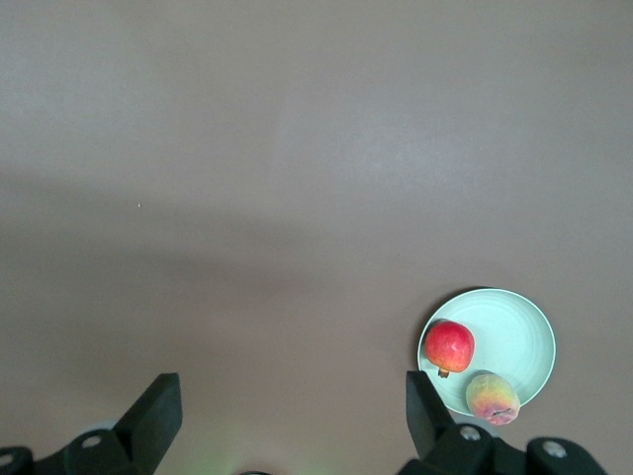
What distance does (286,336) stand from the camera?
0.66 meters

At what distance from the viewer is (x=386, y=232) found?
2.060 ft

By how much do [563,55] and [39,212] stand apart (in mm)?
881

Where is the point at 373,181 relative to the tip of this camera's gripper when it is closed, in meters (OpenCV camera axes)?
(0.098, -0.152, 0.452)

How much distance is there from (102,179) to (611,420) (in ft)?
3.16

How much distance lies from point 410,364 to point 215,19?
64.8 cm

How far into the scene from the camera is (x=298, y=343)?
0.66 metres

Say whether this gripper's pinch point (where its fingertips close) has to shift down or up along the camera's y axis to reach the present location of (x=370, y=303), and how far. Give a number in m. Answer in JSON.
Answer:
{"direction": "down", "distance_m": 0.049}

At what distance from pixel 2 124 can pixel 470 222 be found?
0.79 metres

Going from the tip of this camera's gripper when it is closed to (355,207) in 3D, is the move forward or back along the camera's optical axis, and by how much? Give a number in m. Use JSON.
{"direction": "forward", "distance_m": 0.460}

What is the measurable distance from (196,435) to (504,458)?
728 millimetres

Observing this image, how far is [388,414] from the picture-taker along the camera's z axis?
67.8 centimetres

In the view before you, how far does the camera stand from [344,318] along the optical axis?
2.144ft

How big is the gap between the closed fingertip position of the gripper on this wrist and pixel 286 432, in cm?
60.5

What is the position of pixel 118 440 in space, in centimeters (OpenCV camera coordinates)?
(-5.6, 5.6, 10.5)

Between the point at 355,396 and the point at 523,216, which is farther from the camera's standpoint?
the point at 355,396

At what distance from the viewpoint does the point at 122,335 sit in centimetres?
67.5

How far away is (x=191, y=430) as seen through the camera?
699 mm

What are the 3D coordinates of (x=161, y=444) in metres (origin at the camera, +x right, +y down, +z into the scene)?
(-0.054, 0.071, 0.130)

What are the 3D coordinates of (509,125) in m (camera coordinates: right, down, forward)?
(0.298, -0.178, 0.593)

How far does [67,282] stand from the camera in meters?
0.66

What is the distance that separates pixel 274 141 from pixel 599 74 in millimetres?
507

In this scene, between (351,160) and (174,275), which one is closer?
(351,160)

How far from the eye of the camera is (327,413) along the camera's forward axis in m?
0.68

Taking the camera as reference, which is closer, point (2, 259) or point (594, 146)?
point (594, 146)
